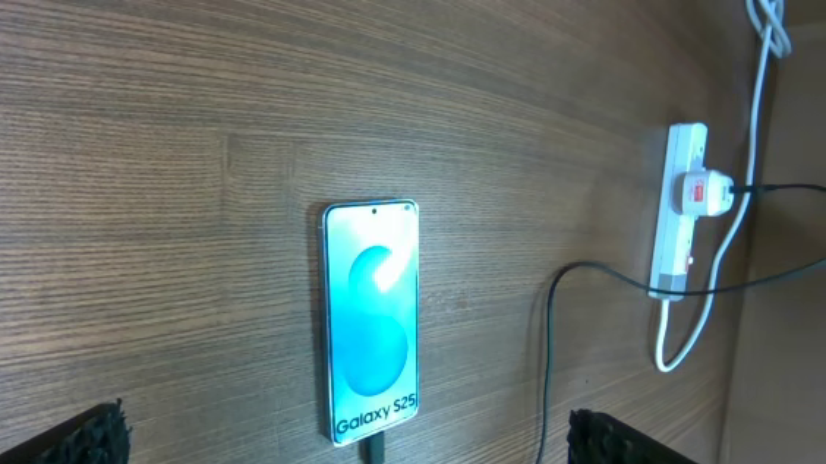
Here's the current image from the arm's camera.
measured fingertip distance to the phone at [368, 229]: 0.189 m
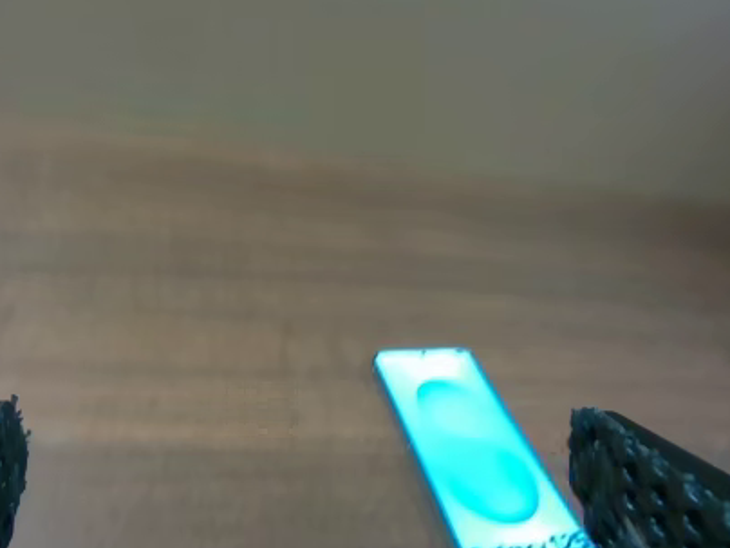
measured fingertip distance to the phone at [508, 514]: 0.235 m
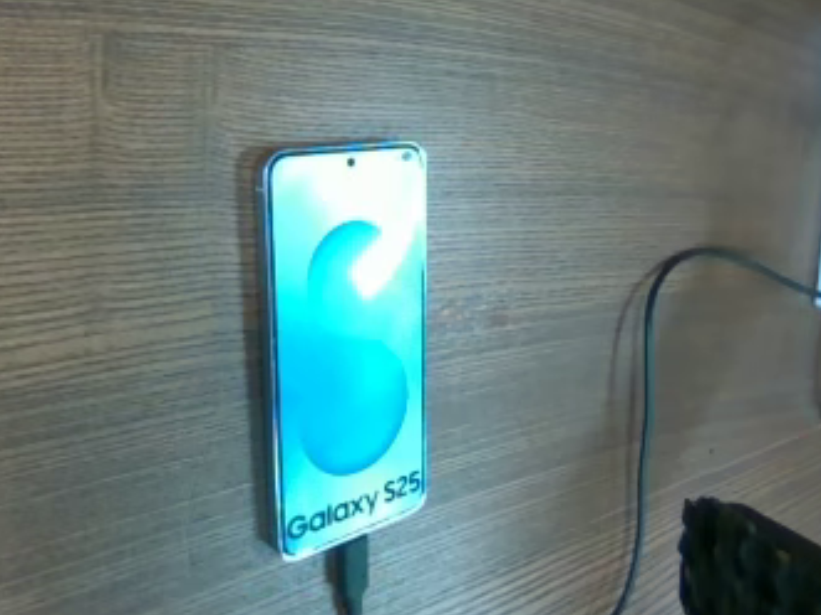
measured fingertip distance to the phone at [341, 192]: 0.189 m
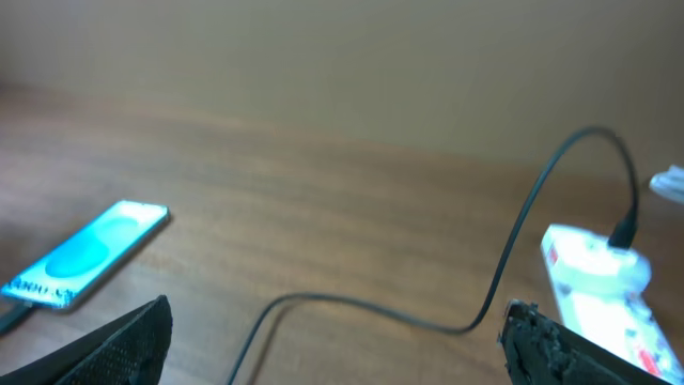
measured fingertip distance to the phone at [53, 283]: 0.312 m
